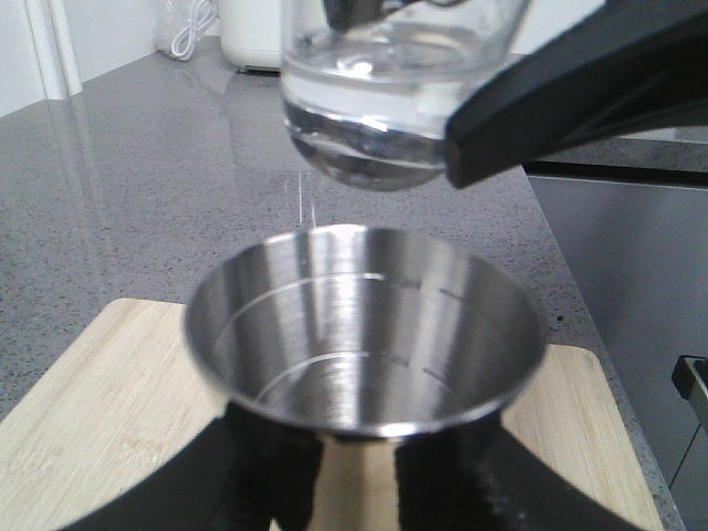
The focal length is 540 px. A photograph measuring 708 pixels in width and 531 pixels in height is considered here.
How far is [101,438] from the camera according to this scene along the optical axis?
0.778 feet

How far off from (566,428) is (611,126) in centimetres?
18.1

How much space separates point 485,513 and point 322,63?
3.39 inches

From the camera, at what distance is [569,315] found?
1.184 ft

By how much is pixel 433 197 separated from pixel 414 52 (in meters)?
0.424

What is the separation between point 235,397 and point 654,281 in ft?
2.881

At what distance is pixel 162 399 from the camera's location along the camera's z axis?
0.849 ft

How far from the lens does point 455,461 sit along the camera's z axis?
0.077 metres

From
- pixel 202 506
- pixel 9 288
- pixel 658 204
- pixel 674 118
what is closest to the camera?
pixel 202 506

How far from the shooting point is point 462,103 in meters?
0.098

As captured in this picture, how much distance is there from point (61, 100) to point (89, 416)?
648 millimetres

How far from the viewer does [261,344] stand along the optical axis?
12.8 cm

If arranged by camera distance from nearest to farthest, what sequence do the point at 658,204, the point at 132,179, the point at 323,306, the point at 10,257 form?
1. the point at 323,306
2. the point at 10,257
3. the point at 132,179
4. the point at 658,204

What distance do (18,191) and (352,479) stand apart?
524 millimetres

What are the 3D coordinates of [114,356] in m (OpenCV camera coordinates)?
(-0.124, 0.058, 0.283)

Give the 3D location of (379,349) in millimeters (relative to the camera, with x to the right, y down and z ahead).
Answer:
(7, 27, 141)

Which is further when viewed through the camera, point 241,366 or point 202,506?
point 241,366

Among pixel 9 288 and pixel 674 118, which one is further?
pixel 9 288

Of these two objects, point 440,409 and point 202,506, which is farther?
point 440,409

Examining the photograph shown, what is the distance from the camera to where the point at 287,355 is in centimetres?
13.5

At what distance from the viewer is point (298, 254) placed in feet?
0.425

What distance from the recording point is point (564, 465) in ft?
0.770

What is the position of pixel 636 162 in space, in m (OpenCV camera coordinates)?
(0.376, -0.108, 0.734)
